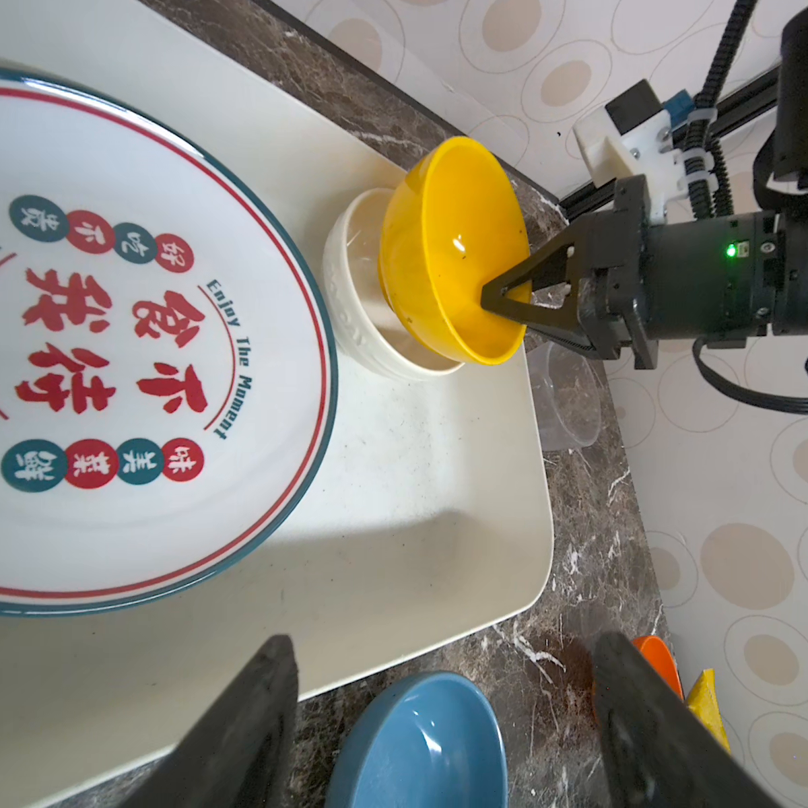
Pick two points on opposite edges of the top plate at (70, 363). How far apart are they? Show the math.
True size ≈ 19.3 cm
Opposite edges: (69, 88), (69, 613)
Size in pixels = 613 - 88 = 525 px
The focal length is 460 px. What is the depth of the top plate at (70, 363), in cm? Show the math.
Depth = focal length * true size / size in pixels = 460 * 19.3 / 525 = 16.9 cm
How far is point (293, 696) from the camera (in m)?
0.093
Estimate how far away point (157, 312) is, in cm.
21.1
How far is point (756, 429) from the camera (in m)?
0.596
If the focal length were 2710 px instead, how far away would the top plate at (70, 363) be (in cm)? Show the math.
Depth = focal length * true size / size in pixels = 2710 * 19.3 / 525 = 99.6 cm
